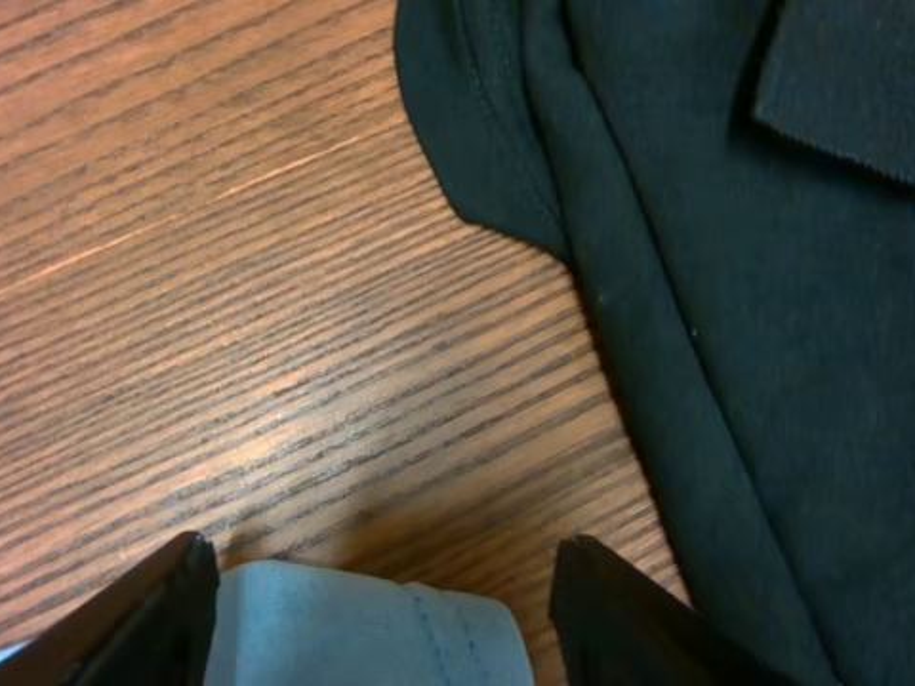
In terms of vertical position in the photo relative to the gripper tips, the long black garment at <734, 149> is further up.
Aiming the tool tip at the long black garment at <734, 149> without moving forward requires 67 millimeters to the right and 56 millimeters up.
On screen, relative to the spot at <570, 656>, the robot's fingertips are higher.
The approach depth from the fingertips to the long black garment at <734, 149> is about 50 millimeters.
